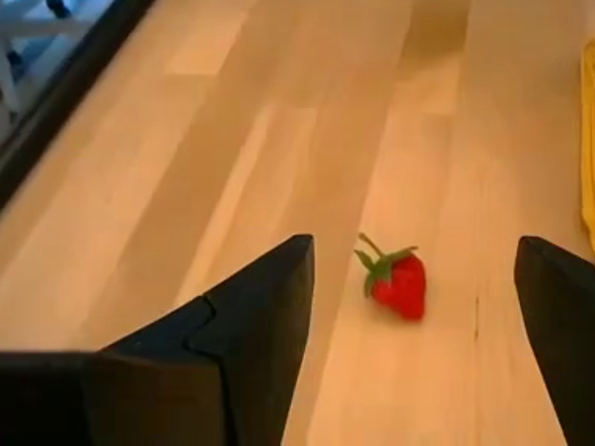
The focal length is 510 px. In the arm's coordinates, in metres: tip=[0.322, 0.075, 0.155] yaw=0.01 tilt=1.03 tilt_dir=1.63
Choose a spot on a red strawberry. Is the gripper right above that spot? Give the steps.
Red strawberry: at (396, 276)
Where the gripper would land: (426, 430)
Gap right in the image: about -0.010 m
Gap up in the image: about 0.071 m
Image right, in the arm's axes = (cos(yaw), sin(yaw)) = (cos(0.01), sin(0.01)) = (1.000, 0.010)
Image up, in the arm's axes = (-sin(yaw), cos(yaw)) = (-0.010, 1.000)
Move = gap right * image right + gap up * image up = -0.010 * (1.000, 0.010) + 0.071 * (-0.010, 1.000) = (-0.011, 0.071) m
Goal = tip + move = (0.322, 0.075) + (-0.011, 0.071) = (0.311, 0.146) m
Length of the move = sqrt((-0.011)^2 + 0.071^2) = 0.072 m
Lined up (within 0.02 m)? 0.072 >= 0.02, so no
